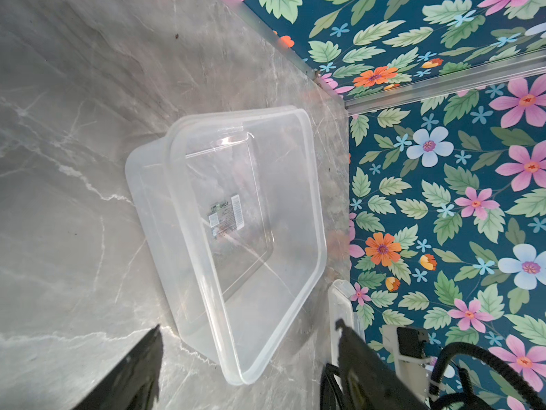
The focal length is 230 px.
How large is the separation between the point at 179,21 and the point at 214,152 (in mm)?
106

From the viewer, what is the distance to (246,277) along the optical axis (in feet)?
0.879

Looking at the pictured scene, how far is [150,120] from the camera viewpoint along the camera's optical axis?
0.566 ft

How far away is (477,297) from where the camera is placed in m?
0.576

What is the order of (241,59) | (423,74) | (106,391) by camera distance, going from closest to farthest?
(106,391)
(241,59)
(423,74)

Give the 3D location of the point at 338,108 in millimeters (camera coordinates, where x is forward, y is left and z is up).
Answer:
(541, -144, 204)

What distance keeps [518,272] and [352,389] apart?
67.3 cm

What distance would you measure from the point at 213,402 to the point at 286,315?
0.112 metres

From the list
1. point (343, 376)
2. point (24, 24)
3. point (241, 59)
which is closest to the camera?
point (343, 376)

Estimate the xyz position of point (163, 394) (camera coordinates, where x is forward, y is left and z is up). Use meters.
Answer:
(0.180, 0.088, -0.143)

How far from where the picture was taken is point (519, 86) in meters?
0.510

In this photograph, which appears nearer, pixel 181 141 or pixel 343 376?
pixel 343 376

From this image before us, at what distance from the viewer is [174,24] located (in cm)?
19.1

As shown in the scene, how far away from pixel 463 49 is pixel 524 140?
8.82 inches

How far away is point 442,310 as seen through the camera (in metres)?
0.615

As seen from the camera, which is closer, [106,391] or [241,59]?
[106,391]

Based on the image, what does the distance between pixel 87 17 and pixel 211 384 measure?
0.293m

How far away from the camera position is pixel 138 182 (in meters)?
0.162

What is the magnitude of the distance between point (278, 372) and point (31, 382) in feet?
0.933

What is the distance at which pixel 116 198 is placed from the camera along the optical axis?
15.2cm

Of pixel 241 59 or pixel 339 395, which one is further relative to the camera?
pixel 339 395

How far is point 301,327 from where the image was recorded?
384mm

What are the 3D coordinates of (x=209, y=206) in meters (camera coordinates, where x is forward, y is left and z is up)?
(0.222, 0.062, -0.001)
